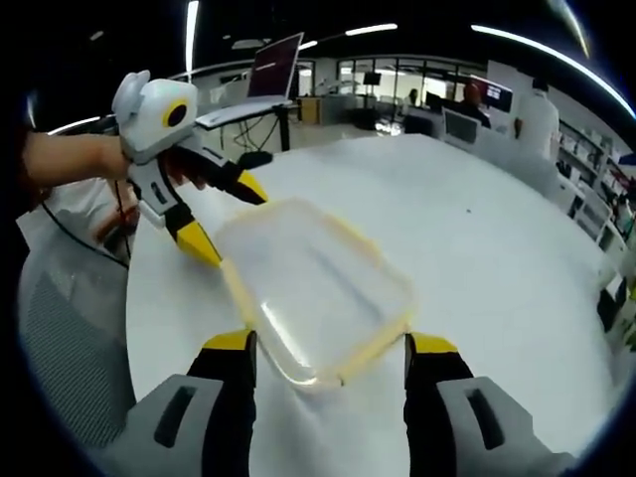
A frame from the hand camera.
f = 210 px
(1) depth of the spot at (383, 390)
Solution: 14.1 cm
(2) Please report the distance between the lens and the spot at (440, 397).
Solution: 4.7 cm
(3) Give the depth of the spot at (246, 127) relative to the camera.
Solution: 83.5 cm
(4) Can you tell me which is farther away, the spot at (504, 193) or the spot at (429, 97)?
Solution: The spot at (429, 97)
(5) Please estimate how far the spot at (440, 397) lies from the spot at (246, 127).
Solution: 106.8 cm
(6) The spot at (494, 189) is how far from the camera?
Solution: 45.3 cm
